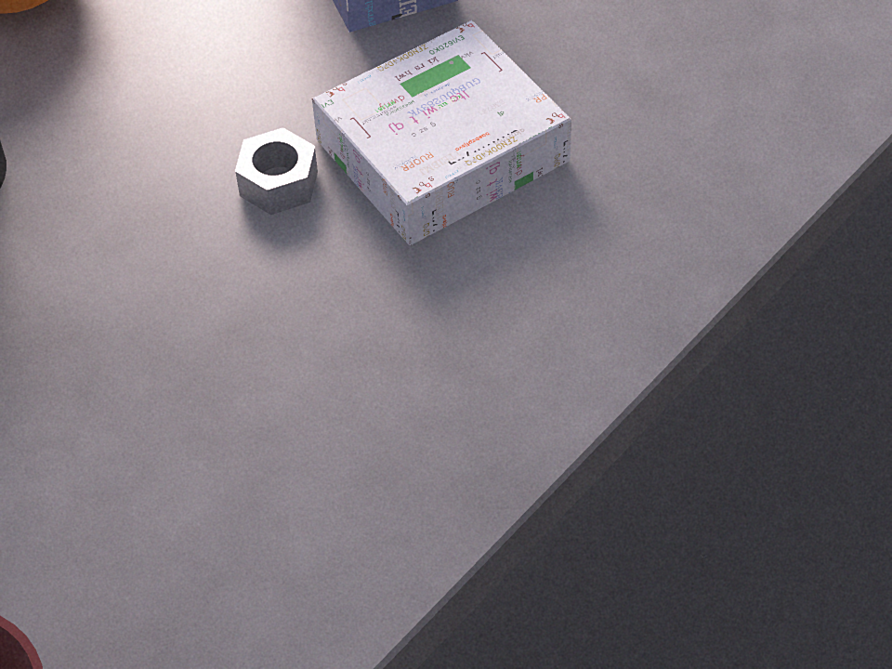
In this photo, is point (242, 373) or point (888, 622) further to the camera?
point (888, 622)

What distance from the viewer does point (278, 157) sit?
853 mm

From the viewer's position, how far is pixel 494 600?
163.5cm

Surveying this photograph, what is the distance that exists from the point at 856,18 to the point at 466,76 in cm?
19.7

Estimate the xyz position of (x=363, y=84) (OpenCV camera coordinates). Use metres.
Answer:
(-0.037, -0.112, 0.849)

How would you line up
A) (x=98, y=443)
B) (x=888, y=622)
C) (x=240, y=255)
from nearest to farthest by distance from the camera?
(x=98, y=443), (x=240, y=255), (x=888, y=622)

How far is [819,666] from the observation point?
1589 millimetres

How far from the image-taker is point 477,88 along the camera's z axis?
2.774ft

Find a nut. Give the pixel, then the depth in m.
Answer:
[273,156], 0.853 m

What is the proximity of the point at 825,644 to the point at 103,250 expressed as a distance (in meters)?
0.949

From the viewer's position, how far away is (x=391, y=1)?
0.904m

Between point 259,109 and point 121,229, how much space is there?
91 mm

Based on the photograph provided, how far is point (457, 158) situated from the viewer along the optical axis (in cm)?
82.1

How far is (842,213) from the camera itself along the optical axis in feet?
2.815

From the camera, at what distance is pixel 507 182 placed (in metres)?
0.838

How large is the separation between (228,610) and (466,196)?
0.708ft

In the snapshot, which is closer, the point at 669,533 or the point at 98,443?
the point at 98,443

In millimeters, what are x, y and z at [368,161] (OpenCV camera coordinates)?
(-33, -75, 822)
